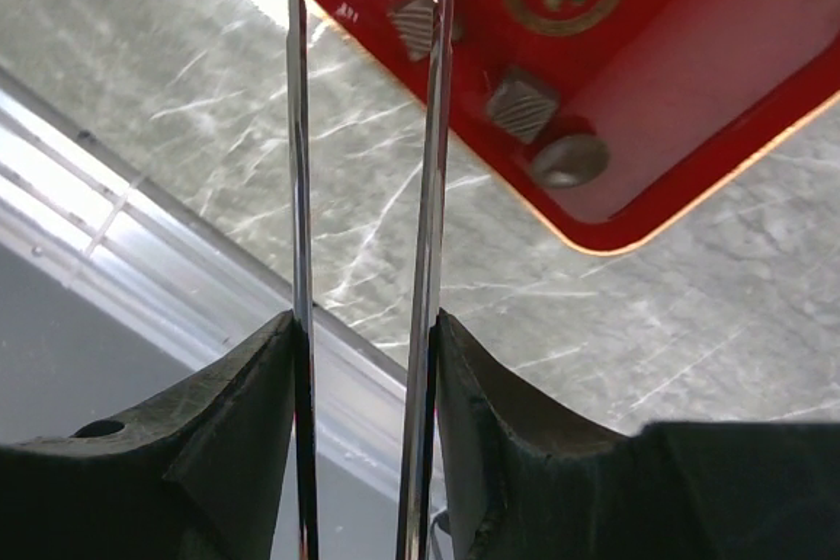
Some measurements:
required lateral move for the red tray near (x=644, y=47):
Right
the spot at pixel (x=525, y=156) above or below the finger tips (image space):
Above
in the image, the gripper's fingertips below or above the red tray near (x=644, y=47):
Below
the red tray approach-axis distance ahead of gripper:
154 mm
